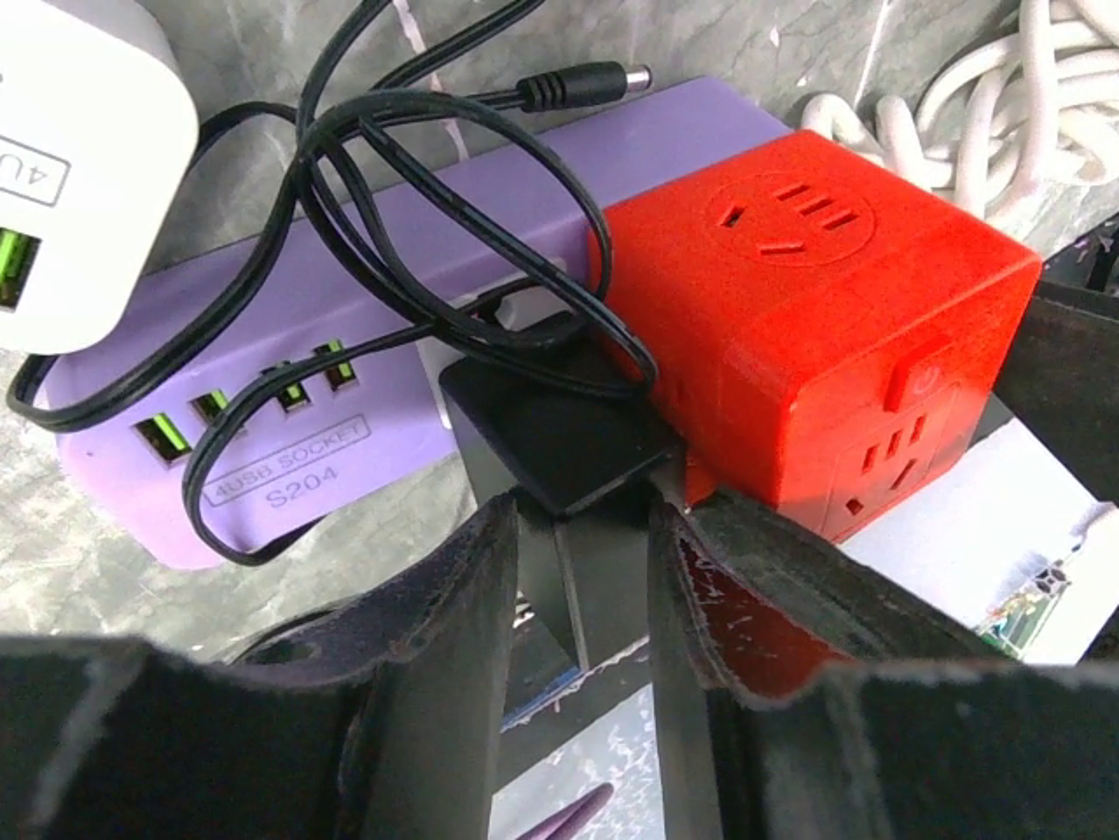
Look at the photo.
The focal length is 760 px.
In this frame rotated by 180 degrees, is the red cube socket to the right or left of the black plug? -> Left
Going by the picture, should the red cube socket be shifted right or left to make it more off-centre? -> Right
